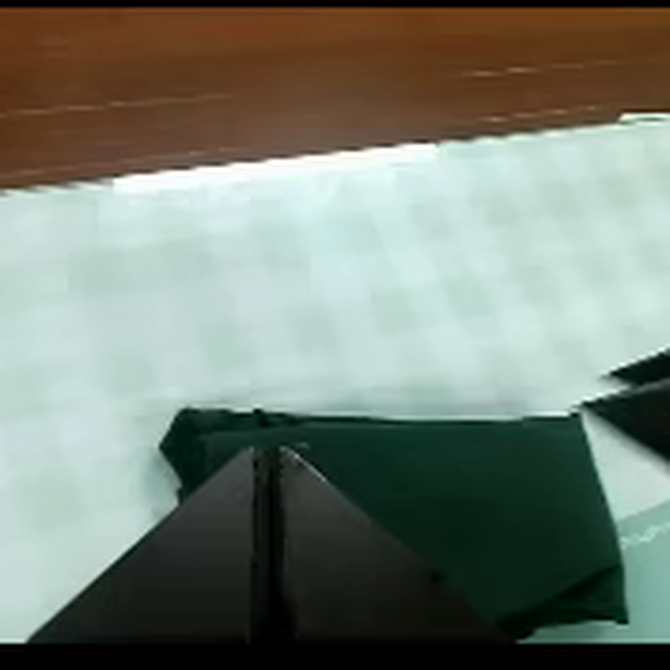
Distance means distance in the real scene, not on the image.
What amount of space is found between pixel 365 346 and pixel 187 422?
167 mm

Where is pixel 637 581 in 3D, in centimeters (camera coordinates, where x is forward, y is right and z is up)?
(72.7, 23.7, -19.3)

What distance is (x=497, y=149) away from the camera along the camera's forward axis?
885mm

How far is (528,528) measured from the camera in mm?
673

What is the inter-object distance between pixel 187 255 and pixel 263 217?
0.079 m

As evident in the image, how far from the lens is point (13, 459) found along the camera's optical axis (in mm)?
575

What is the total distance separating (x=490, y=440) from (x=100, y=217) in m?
0.340

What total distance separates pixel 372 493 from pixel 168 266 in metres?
0.228

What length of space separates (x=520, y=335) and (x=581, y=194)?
194 mm

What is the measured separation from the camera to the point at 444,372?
0.741 m

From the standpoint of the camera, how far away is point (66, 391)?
1.995 ft

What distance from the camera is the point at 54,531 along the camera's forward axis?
566 millimetres

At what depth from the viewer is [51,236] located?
2.147 ft

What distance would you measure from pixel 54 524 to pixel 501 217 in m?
0.488

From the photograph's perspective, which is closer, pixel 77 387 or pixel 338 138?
pixel 77 387

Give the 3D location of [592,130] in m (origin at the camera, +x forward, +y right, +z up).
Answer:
(0.951, 0.264, 0.210)

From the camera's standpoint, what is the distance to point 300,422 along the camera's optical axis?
665mm

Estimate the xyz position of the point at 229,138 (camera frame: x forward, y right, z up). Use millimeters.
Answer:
(783, -92, 170)

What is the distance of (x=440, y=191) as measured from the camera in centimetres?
83.0
